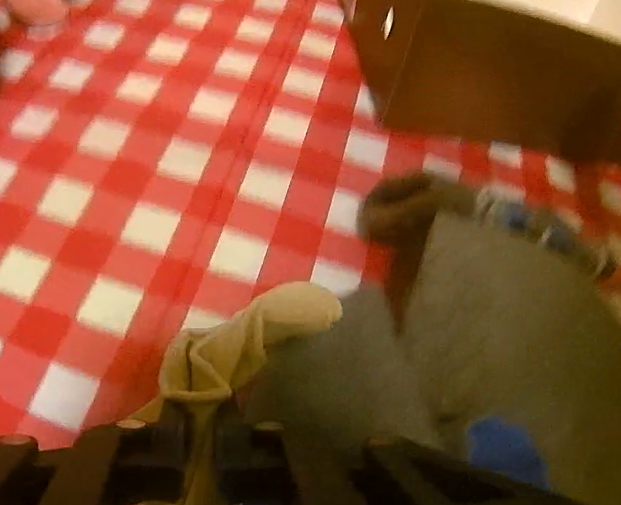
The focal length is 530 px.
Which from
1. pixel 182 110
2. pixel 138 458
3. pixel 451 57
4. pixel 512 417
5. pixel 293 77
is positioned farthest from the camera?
pixel 293 77

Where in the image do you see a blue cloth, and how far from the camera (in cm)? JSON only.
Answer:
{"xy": [504, 448], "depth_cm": 17.7}

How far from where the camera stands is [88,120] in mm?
324

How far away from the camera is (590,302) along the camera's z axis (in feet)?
0.762

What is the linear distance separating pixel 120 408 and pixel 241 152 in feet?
0.580

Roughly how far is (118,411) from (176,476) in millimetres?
152

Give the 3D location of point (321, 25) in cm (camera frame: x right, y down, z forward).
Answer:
(1.6, -19.7, 43.7)

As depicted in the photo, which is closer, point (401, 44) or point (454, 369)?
point (454, 369)

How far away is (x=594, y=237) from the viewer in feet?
1.190

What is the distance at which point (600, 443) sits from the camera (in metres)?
0.197

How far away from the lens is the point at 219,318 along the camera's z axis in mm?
266

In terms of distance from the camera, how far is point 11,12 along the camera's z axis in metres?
0.379

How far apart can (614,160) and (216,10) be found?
0.369m

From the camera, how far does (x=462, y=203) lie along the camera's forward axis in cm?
24.2

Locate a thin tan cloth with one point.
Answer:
(254, 333)

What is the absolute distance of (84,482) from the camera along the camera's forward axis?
7.2 cm

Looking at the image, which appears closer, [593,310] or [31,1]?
[593,310]

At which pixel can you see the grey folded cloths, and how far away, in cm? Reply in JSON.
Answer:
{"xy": [489, 333], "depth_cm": 21.5}

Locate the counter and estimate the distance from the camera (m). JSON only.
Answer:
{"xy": [103, 190], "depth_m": 0.296}

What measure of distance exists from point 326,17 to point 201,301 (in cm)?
30.3

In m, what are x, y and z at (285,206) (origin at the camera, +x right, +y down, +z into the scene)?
(-0.015, -0.027, 0.316)
